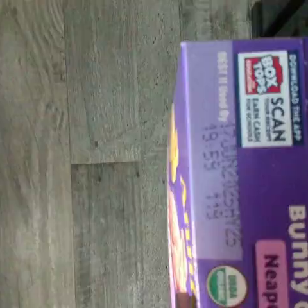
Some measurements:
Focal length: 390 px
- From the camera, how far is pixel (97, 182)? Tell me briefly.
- Somewhere near 46.4 centimetres.
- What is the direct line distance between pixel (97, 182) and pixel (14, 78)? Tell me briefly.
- Roughly 16.0 centimetres.
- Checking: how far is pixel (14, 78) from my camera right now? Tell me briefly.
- Depth: 47.1 centimetres.
